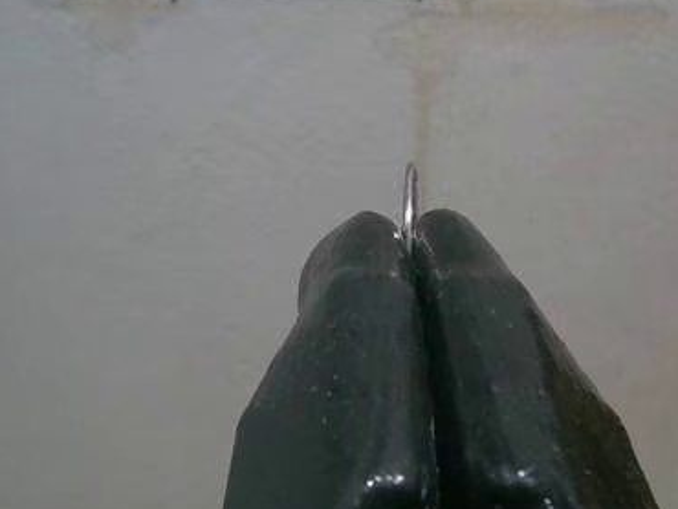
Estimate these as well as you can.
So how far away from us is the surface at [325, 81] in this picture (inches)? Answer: The surface at [325, 81] sits about 20.0 inches away.
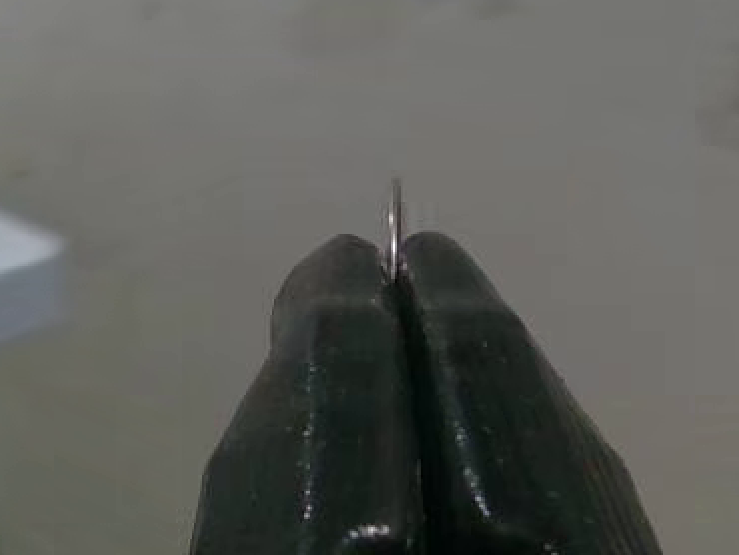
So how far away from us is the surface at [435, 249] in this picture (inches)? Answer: The surface at [435, 249] sits about 3.6 inches away.
